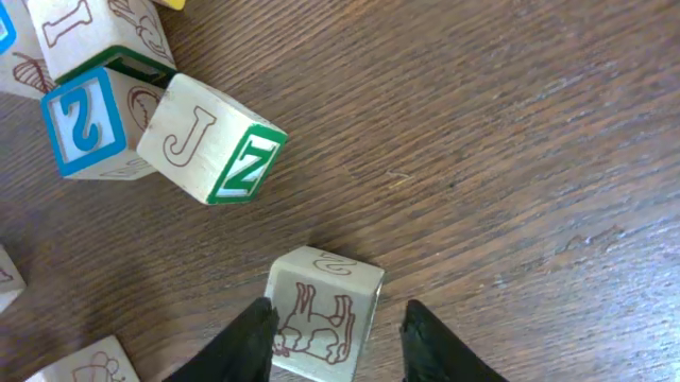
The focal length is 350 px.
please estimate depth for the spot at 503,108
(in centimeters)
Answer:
The estimated depth of the spot at 503,108 from the camera is 11.4 centimeters.
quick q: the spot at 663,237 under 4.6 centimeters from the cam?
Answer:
No
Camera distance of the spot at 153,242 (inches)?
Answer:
From the lens, the spot at 153,242 is about 5.8 inches away.
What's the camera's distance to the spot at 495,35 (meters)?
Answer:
In camera coordinates, the spot at 495,35 has a depth of 0.115 meters.
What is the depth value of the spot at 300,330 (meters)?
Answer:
The distance from the camera to the spot at 300,330 is 0.097 meters.
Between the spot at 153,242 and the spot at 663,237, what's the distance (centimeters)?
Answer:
The direct distance between the spot at 153,242 and the spot at 663,237 works out to 18.2 centimeters.
